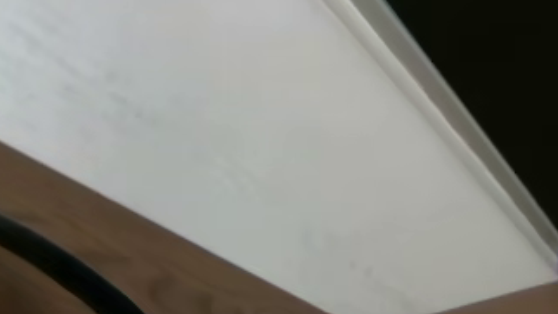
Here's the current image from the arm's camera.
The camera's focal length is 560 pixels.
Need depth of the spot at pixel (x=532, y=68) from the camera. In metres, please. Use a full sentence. Looking through the camera, the spot at pixel (x=532, y=68) is about 0.724 metres away.
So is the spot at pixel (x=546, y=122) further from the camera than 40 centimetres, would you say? Yes
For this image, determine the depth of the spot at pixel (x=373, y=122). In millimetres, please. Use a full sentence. The z-distance from the camera to the spot at pixel (x=373, y=122) is 595 millimetres.
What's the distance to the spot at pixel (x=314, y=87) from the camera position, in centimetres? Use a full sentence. Along the camera's viewing axis, the spot at pixel (x=314, y=87) is 54.6 centimetres out.
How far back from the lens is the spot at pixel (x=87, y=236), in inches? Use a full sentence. The estimated depth of the spot at pixel (x=87, y=236) from the camera is 24.2 inches.
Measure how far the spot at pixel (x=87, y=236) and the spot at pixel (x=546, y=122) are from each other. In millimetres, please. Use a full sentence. The direct distance between the spot at pixel (x=87, y=236) and the spot at pixel (x=546, y=122) works out to 599 millimetres.
